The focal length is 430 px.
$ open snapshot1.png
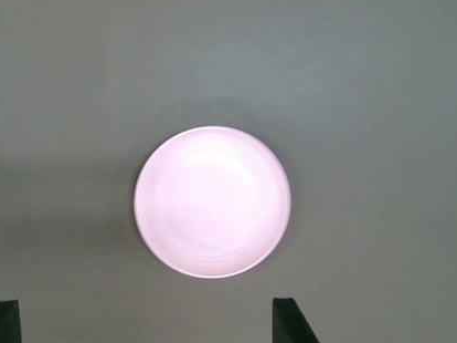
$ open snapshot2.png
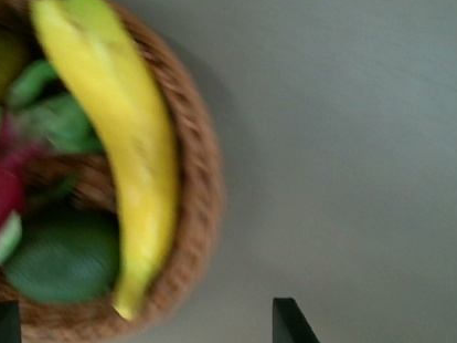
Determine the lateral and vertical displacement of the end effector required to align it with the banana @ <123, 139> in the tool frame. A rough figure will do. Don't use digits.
Two centimetres to the left, six centimetres up.
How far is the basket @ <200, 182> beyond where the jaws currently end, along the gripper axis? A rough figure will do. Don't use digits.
Nine centimetres.
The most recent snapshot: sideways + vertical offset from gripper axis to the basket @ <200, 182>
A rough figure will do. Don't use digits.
Three centimetres to the right, three centimetres up.
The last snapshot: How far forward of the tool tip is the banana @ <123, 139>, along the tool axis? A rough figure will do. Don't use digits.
Eight centimetres.
